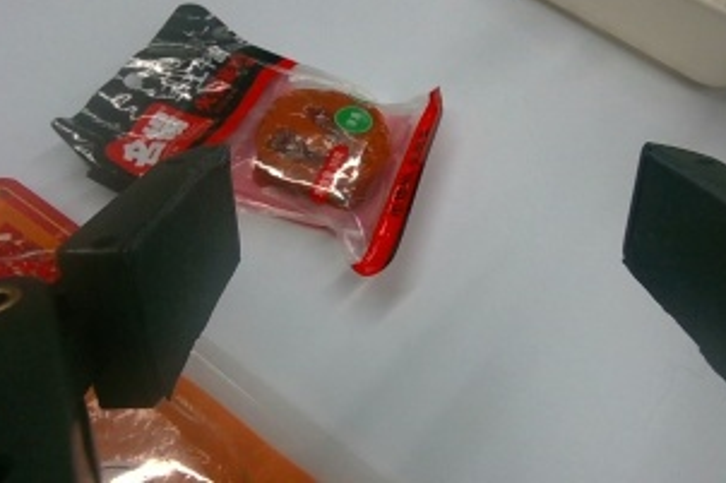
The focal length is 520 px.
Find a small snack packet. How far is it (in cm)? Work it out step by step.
Location: (328, 147)
Opposite edges: (108, 80), (417, 187)
Span in pixels = sqrt((417 - 108)^2 + (187 - 80)^2) = 327 px
Real span: about 15.0 cm
Depth = focal length * real span / span in pixels = 520 * 15.0 / 327 = 23.9 cm
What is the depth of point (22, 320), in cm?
6.2
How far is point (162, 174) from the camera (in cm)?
8.7
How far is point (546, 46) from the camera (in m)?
0.331
